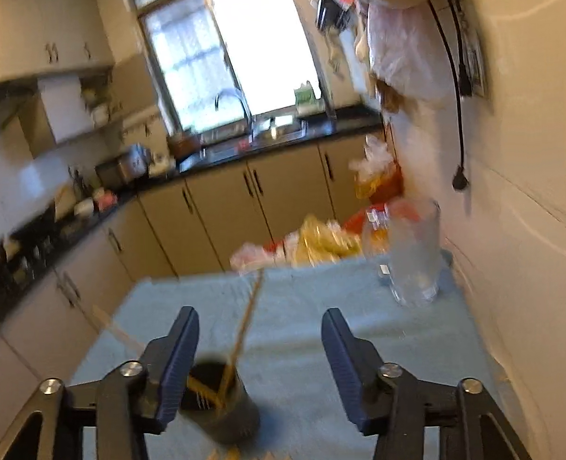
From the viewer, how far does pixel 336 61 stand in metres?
1.519

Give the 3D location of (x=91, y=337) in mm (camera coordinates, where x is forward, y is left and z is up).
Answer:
(1043, 872, -495)

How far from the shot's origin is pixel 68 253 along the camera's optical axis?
1025 millimetres

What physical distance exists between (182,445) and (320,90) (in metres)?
1.921

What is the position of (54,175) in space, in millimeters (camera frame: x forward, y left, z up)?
(1457, 1511, 384)

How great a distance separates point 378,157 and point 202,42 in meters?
1.565

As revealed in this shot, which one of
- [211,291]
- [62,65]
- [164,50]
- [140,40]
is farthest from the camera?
[164,50]

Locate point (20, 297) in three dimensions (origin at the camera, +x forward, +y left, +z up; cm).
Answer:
(72.5, 98.4, -25.2)

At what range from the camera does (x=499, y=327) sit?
438 mm

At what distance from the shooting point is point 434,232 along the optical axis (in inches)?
14.28

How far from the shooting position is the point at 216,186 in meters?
1.510

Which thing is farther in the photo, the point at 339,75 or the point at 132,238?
the point at 339,75

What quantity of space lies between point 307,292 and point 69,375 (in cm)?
111.8

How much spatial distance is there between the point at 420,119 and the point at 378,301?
22.97 inches

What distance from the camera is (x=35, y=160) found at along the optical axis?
1.301 metres

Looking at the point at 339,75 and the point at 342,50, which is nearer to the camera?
the point at 342,50

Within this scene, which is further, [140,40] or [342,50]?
[140,40]

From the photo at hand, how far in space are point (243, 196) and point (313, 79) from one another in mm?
980

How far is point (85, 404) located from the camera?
56mm

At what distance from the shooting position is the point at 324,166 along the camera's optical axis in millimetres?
1402

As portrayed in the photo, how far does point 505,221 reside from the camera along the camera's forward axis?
0.397 metres

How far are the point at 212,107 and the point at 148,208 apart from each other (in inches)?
35.31

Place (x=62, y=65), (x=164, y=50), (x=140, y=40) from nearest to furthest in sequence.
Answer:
1. (x=62, y=65)
2. (x=140, y=40)
3. (x=164, y=50)
